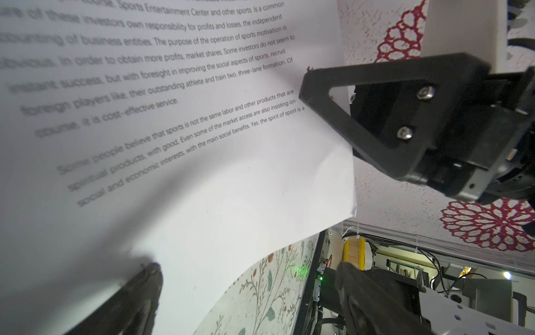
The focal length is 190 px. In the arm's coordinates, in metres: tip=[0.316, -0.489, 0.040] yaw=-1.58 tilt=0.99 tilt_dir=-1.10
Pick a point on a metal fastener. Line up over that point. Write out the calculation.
Metal fastener: at (426, 93)
Where the gripper would land: (198, 250)
Offset right in the picture ≈ 0.067 m
Offset up in the picture ≈ 0.087 m
Picture right, in the arm's axes = (cos(yaw), sin(yaw)) = (cos(-1.58), sin(-1.58)) = (-0.009, -1.000)
Picture up, in the arm's axes = (-sin(yaw), cos(yaw)) = (1.000, -0.009)
Move = offset right * picture right + offset up * picture up = 0.067 * (-0.009, -1.000) + 0.087 * (1.000, -0.009) = (0.086, -0.068) m
Goal = tip + move = (0.316, -0.489) + (0.086, -0.068) = (0.402, -0.557) m
Length of the move = sqrt(0.086^2 + (-0.068)^2) = 0.110 m
Lined up to begin with (within 0.02 m)? 0.110 >= 0.02, so no
